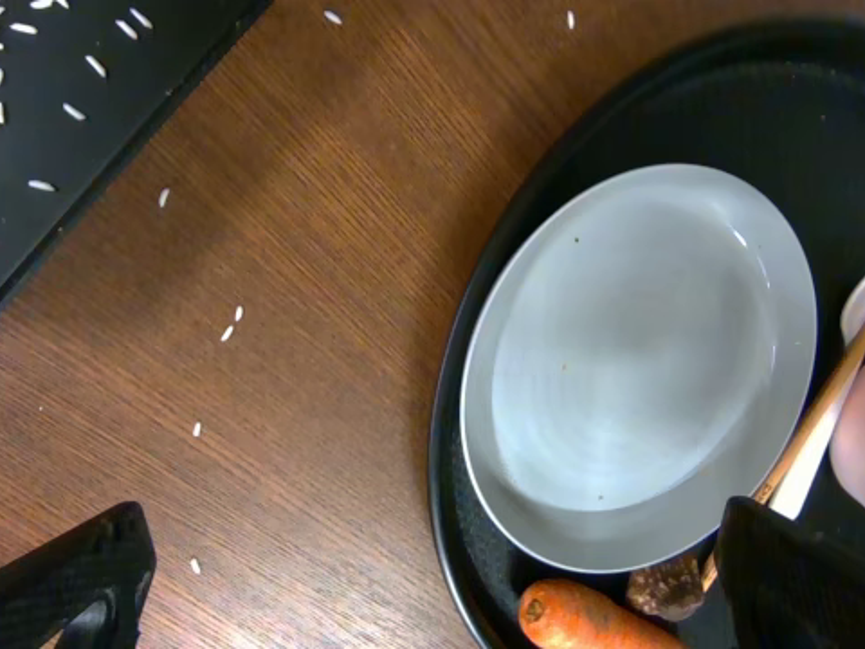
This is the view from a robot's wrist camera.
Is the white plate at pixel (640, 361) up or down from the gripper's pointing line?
down
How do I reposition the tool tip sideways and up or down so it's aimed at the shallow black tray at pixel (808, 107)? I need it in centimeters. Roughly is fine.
18cm to the right, 4cm up
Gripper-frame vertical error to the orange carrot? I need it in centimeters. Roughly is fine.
16cm down
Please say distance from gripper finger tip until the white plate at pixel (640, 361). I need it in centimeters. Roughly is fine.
~21cm
